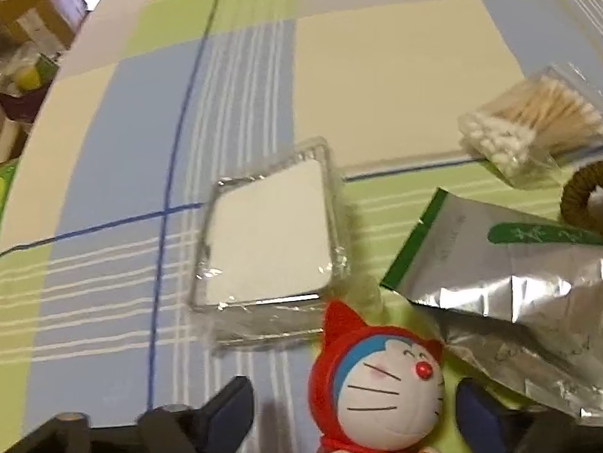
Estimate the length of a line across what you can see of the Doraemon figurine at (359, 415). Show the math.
True size ~ 3.8 cm
Opposite edges: (310, 403), (428, 433)
Size in pixels = sqrt((428 - 310)**2 + (433 - 403)**2) = 122 px
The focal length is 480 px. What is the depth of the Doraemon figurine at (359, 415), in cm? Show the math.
Depth = focal length * true size / size in pixels = 480 * 3.8 / 122 = 15.0 cm
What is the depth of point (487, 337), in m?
0.16
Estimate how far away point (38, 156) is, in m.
0.28
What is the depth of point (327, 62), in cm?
29.6
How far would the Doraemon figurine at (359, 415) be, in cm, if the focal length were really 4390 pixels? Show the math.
Depth = focal length * true size / size in pixels = 4390 * 3.8 / 122 = 136.7 cm
